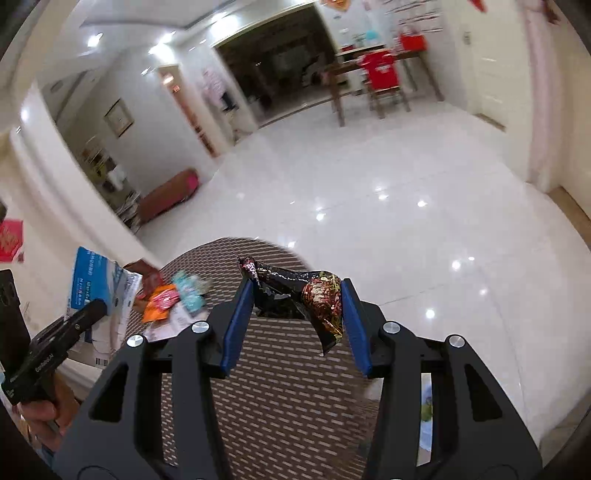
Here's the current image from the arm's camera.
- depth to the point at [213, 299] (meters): 0.3
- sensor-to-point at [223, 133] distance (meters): 3.8
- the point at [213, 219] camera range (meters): 2.1
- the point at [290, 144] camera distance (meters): 2.8
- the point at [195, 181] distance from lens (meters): 3.0
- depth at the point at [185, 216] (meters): 2.5
